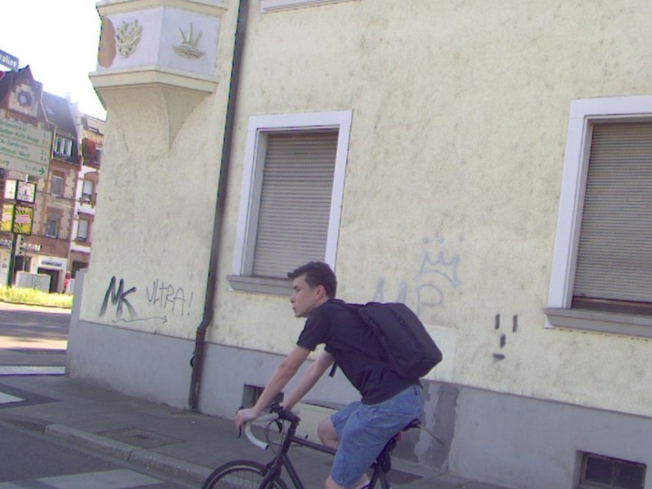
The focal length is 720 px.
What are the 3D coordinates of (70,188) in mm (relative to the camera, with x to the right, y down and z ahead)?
(-23019, -4732, 68406)

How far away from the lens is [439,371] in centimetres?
341

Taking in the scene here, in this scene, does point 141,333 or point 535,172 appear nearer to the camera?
point 535,172

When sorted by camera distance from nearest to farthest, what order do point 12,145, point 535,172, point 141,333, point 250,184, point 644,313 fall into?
point 644,313 → point 535,172 → point 250,184 → point 141,333 → point 12,145

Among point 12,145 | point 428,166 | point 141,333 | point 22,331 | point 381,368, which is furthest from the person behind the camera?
point 22,331

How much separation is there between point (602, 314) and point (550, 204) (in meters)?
1.16

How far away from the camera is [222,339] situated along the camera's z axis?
355 inches

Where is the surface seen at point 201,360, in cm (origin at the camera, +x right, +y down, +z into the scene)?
(-151, 138, 892)

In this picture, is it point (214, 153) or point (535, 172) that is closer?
point (535, 172)

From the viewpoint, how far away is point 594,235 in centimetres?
671

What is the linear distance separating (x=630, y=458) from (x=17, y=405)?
6783mm

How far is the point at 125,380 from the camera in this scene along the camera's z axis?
32.1 feet

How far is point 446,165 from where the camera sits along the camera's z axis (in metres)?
7.52

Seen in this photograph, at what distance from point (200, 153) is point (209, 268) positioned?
1.44m

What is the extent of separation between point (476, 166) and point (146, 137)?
4.88 m

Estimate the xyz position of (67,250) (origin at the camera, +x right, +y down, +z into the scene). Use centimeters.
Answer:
(-2343, 71, 6823)

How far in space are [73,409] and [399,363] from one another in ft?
20.4

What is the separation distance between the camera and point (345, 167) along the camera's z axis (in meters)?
8.22

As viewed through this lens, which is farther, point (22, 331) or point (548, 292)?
point (22, 331)

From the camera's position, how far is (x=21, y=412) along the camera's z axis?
8.25 m

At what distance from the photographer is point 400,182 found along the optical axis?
307 inches

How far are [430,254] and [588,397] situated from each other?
83.7 inches

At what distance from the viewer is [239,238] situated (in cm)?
905
